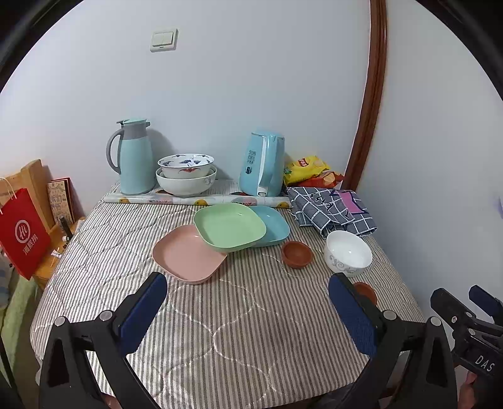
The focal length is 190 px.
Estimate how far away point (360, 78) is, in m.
0.54
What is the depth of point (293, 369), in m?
0.23
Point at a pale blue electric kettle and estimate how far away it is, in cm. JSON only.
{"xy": [262, 164], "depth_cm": 55.2}
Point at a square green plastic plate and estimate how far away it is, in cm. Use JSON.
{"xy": [229, 226], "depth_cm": 44.1}
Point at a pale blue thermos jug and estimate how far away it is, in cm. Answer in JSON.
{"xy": [132, 157], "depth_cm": 49.4}
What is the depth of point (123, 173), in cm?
50.9
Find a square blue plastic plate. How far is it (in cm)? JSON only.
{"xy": [273, 225], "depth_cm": 50.6}
